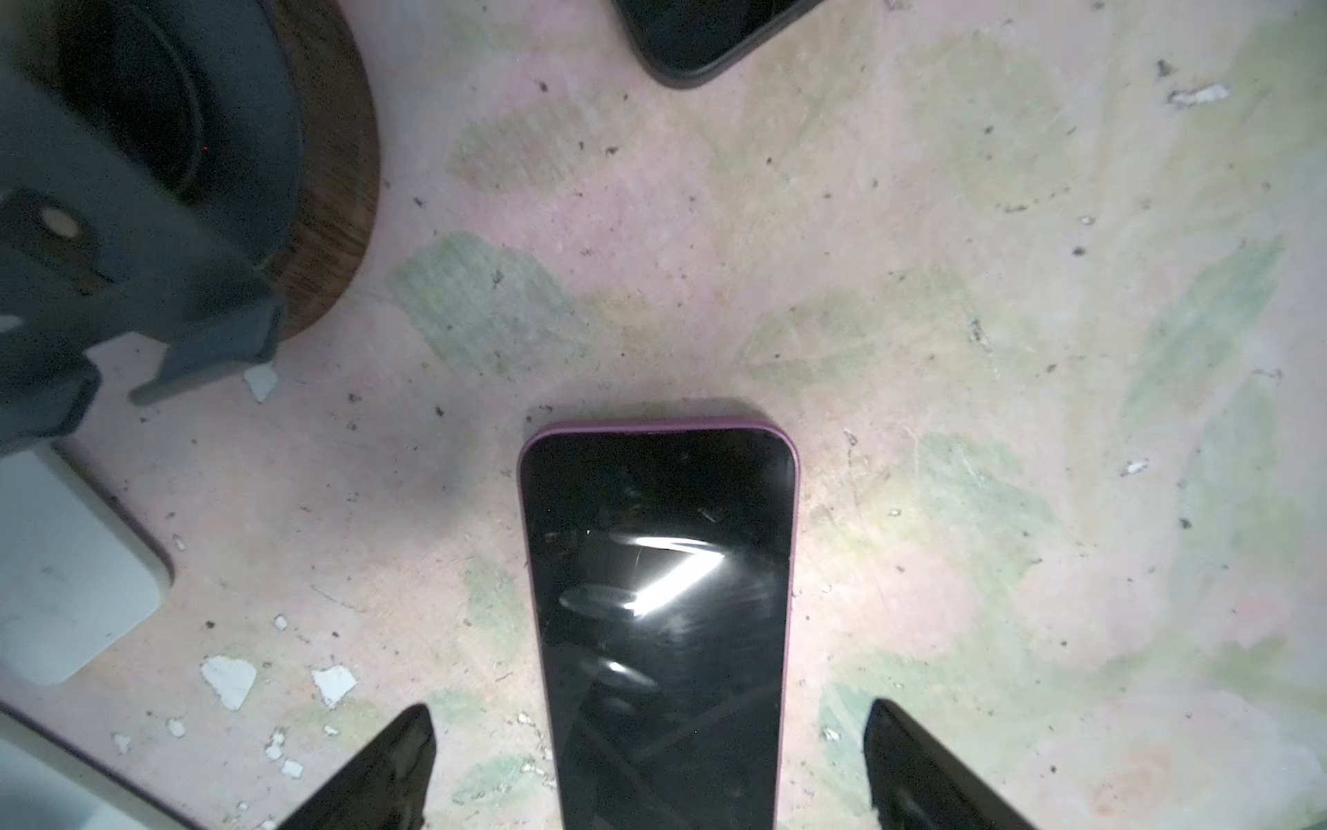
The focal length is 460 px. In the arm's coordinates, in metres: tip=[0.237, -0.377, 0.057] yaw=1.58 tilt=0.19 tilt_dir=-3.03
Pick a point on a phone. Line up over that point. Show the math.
Phone: pixel (658, 610)
Where the gripper would land: (651, 606)
Gap right in the image ≈ 0.002 m
Gap up in the image ≈ -0.001 m
Image right, in the arm's axes = (cos(yaw), sin(yaw)) = (cos(1.58), sin(1.58)) = (-0.009, 1.000)
Image up, in the arm's axes = (-sin(yaw), cos(yaw)) = (-1.000, -0.009)
Move = gap right × image right + gap up × image up = 0.002 × (-0.009, 1.000) + (-0.001) × (-1.000, -0.009) = (0.001, 0.002) m
Target = tip + move = (0.237, -0.377) + (0.001, 0.002) = (0.238, -0.375) m
Distance to move = √(0.001² + 0.002²) = 0.002 m
Already lined up (within 0.02 m)? 0.002 < 0.02, so yes
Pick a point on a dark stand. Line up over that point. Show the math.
Dark stand: pixel (215, 181)
Where the gripper would land: (651, 606)
Gap right in the image ≈ -0.089 m
Gap up in the image ≈ 0.097 m
Image right, in the arm's axes = (cos(yaw), sin(yaw)) = (cos(1.58), sin(1.58)) = (-0.009, 1.000)
Image up, in the arm's axes = (-sin(yaw), cos(yaw)) = (-1.000, -0.009)
Move = gap right × image right + gap up × image up = -0.089 × (-0.009, 1.000) + 0.097 × (-1.000, -0.009) = (-0.096, -0.090) m
Target = tip + move = (0.237, -0.377) + (-0.096, -0.090) = (0.141, -0.467) m
Distance to move = √((-0.096)² + (-0.090)²) = 0.132 m
Already lined up (within 0.02 m)? 0.132 ≥ 0.02, so no
